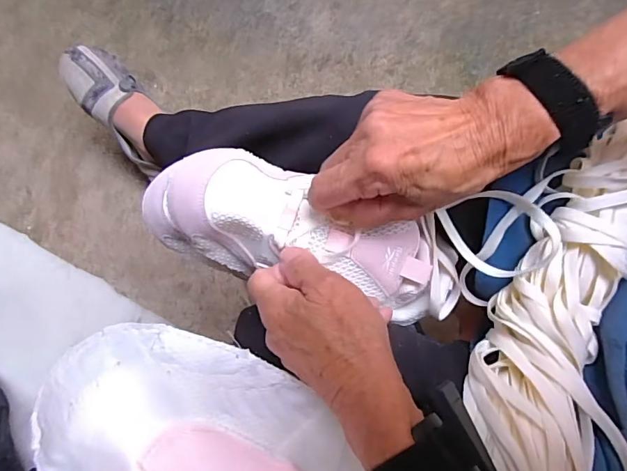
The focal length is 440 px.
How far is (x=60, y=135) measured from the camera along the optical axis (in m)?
0.719

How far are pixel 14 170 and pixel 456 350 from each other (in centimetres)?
72.4

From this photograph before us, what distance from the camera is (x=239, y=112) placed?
0.505m

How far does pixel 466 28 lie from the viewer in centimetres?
77.1

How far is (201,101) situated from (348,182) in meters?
0.562

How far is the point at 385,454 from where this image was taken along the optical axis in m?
0.202

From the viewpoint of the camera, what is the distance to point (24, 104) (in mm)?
728

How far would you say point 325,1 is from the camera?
2.558ft

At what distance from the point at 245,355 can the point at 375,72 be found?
23.64 inches

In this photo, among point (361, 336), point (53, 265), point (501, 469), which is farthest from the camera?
point (53, 265)

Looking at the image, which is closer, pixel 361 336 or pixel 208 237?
pixel 361 336

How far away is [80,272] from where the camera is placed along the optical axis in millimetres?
663

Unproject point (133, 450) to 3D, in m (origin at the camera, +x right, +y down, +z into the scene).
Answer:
(-0.106, 0.126, 0.254)

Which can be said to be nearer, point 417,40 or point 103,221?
point 103,221

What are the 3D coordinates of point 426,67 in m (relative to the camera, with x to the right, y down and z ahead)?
(0.192, -0.286, 0.751)

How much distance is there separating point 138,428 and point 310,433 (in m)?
0.109

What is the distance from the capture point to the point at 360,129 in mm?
251

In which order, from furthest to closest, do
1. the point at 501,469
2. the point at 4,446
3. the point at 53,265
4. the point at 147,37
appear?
1. the point at 147,37
2. the point at 53,265
3. the point at 4,446
4. the point at 501,469

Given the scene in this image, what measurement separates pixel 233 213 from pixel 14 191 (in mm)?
582

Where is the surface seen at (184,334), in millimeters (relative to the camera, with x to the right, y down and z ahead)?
(-80, 62, 270)

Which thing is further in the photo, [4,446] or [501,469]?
[4,446]

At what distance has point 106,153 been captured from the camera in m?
0.710

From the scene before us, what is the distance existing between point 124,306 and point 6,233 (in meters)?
0.224
